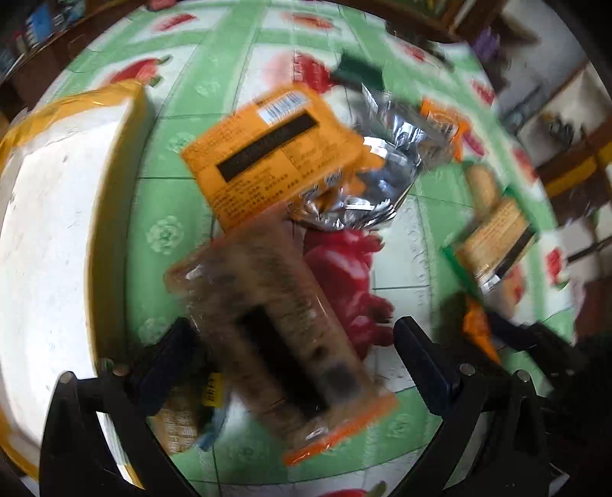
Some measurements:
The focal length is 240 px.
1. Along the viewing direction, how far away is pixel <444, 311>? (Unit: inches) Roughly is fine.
around 6 in
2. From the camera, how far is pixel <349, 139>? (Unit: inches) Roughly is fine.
around 5 in
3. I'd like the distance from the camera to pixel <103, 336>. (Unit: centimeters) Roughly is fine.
around 8 cm
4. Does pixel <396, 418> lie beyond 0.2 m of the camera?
nope
